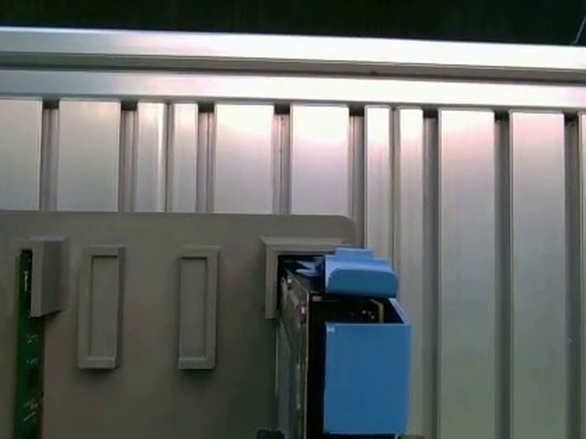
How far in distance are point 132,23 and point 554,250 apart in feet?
3.268

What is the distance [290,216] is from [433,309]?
91 millimetres

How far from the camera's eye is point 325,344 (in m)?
0.125

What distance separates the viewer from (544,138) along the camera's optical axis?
0.298m

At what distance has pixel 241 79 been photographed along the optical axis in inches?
11.44

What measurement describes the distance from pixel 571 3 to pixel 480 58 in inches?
41.50

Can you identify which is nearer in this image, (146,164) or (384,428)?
(384,428)

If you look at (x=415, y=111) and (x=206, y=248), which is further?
(x=415, y=111)

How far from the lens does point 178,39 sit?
0.289 metres

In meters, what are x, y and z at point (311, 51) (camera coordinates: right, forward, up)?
(0.010, 0.291, 0.088)

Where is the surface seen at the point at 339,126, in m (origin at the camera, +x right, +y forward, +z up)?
(0.025, 0.292, 0.049)

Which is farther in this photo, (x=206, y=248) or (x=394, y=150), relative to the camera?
(x=394, y=150)

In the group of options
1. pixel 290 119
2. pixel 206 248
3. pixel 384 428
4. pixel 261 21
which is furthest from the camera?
pixel 261 21

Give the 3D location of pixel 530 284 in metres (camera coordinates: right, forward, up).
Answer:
(0.128, 0.295, -0.035)

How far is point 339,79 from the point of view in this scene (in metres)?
0.293

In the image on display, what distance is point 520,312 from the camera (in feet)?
0.964

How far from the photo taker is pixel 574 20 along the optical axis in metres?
1.152

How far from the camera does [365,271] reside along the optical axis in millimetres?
131

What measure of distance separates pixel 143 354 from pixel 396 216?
0.479 feet

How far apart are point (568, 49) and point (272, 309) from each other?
0.214 meters

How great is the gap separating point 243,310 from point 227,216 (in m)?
0.048

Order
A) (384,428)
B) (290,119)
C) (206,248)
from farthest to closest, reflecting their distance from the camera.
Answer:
1. (290,119)
2. (206,248)
3. (384,428)

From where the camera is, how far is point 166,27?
109.1 centimetres
